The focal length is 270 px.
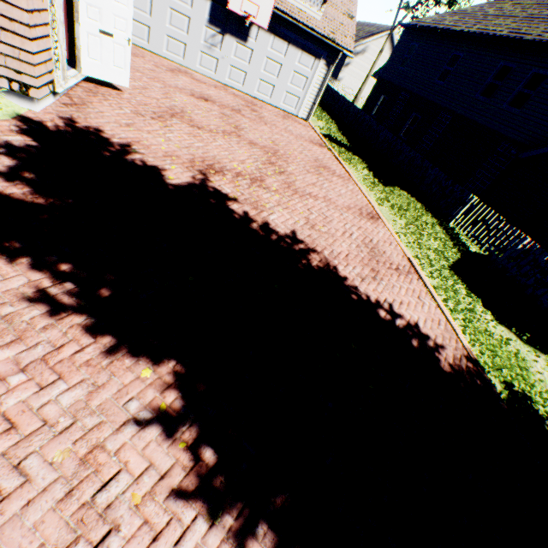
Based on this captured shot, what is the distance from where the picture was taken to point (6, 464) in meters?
2.43

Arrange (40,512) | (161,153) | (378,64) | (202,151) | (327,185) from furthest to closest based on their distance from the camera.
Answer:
(378,64)
(327,185)
(202,151)
(161,153)
(40,512)

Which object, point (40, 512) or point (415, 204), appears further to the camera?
point (415, 204)

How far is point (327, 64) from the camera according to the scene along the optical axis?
13586mm

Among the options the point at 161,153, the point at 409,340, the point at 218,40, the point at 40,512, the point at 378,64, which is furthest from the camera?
the point at 378,64

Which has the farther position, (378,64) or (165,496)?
(378,64)

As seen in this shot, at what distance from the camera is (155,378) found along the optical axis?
11.0ft

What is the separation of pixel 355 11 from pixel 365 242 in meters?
13.5

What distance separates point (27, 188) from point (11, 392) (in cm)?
322

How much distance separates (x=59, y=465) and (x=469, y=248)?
13.0 meters

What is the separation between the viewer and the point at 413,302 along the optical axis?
22.0 ft

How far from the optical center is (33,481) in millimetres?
2436

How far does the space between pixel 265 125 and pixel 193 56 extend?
16.9ft

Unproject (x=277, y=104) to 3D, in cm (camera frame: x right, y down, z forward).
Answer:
(20, -899, 1450)

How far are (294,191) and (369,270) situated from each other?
3178mm

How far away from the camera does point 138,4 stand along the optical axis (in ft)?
36.8

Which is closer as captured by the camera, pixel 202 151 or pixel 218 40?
pixel 202 151

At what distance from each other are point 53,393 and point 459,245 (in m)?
12.3

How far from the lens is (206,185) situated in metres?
6.35

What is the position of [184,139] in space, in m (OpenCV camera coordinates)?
(-2.44, -3.65, 7.46)

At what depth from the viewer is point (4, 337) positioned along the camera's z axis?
2980 mm

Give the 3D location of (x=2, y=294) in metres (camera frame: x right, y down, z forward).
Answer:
(-3.20, 0.25, 3.22)

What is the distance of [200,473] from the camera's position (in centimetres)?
295
